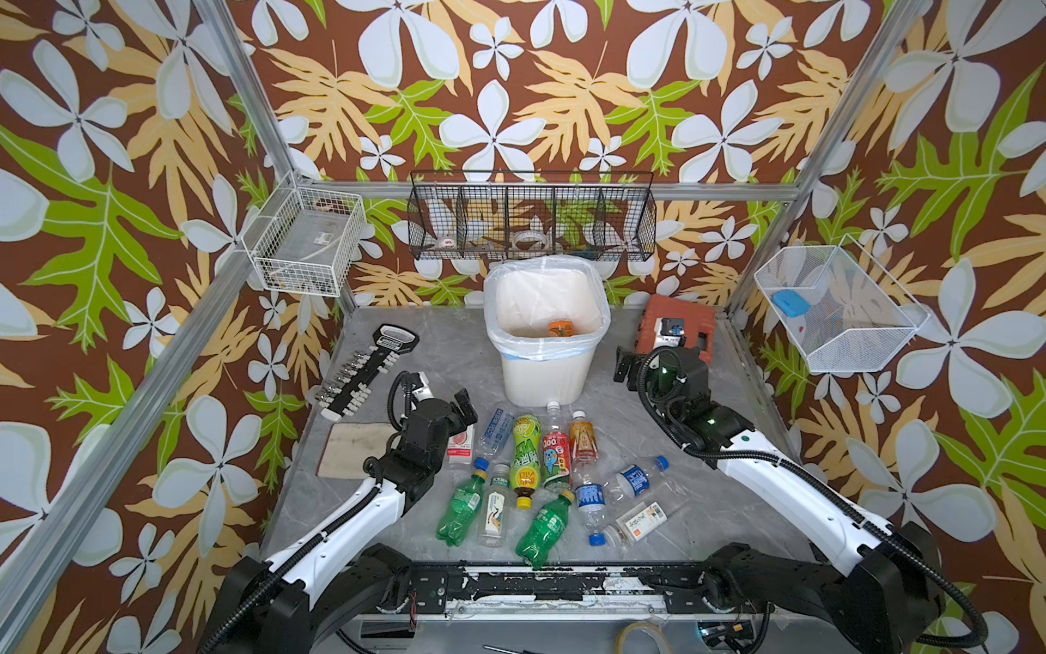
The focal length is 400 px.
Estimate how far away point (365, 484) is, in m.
0.565
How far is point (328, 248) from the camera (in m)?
0.846
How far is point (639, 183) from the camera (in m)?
0.946
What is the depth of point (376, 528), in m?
0.546
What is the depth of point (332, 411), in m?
0.987
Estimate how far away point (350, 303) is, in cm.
122.0
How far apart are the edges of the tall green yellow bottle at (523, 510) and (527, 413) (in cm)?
20.8
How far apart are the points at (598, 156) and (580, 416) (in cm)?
59.7
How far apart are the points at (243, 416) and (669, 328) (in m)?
0.824
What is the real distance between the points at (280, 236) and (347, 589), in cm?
70.4
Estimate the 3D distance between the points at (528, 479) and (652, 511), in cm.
25.6
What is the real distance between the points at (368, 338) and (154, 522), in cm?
63.9
